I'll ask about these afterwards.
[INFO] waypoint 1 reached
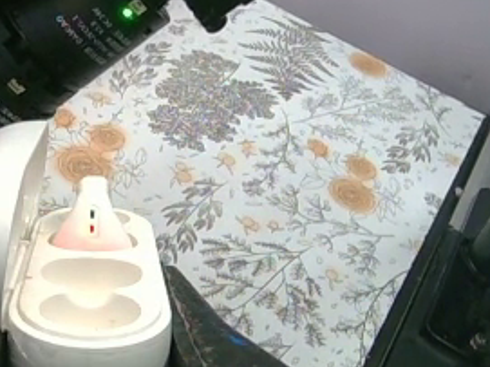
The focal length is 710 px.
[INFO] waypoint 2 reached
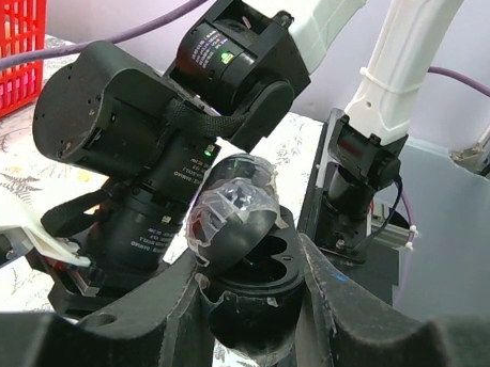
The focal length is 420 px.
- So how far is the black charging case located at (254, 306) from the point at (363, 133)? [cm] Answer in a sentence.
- The distance of the black charging case located at (254, 306) from the point at (363, 133) is about 41.9 cm.
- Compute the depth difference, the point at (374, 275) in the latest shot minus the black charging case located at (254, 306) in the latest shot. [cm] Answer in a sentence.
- How much farther the point at (374, 275) in the latest shot is than the black charging case located at (254, 306) in the latest shot from the camera: 41.8 cm.
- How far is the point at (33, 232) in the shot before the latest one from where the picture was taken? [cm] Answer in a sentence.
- The camera's distance to the point at (33, 232) in the shot before the latest one comes out to 12.1 cm.
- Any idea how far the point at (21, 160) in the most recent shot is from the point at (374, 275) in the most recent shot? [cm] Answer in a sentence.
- In the real scene, the point at (21, 160) in the most recent shot and the point at (374, 275) in the most recent shot are separated by 46.9 cm, point to point.
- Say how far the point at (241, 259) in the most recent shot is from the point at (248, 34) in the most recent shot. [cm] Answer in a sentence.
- The Euclidean distance from the point at (241, 259) in the most recent shot to the point at (248, 34) in the most recent shot measures 20.5 cm.
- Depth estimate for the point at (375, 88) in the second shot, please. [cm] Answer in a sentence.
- The distance from the camera to the point at (375, 88) in the second shot is 44.5 cm.
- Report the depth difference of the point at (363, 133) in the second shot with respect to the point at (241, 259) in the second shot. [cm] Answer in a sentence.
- The point at (363, 133) in the second shot is farther from the camera than the point at (241, 259) in the second shot by 37.8 cm.
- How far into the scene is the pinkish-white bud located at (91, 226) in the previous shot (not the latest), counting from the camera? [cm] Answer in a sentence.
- The image puts the pinkish-white bud located at (91, 226) in the previous shot (not the latest) at a depth of 12.4 cm.
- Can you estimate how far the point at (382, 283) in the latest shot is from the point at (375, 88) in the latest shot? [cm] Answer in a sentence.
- The distance from the point at (375, 88) in the latest shot to the point at (382, 283) in the latest shot is 23.2 cm.
